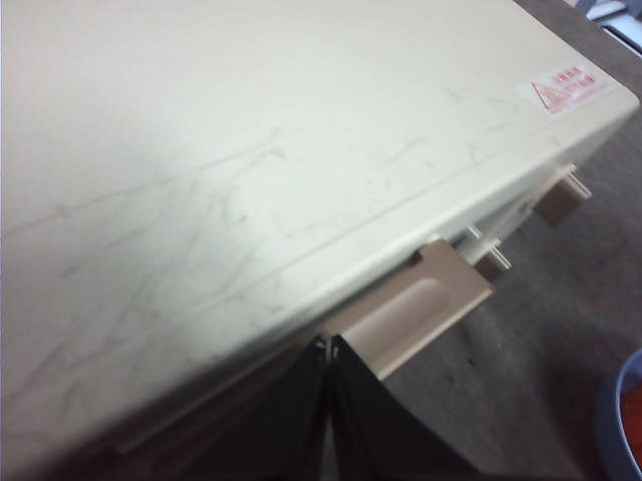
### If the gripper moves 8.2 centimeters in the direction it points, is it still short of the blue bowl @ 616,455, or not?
yep

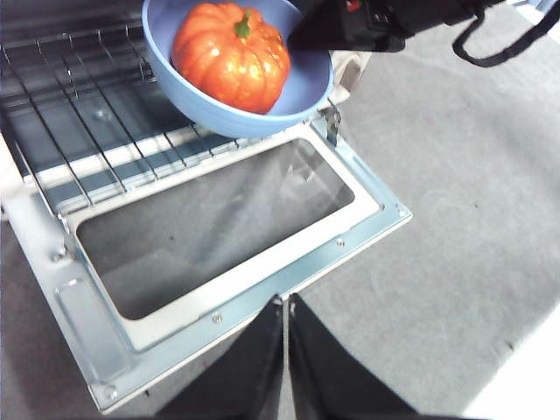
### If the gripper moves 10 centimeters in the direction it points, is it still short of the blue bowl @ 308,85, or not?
yep

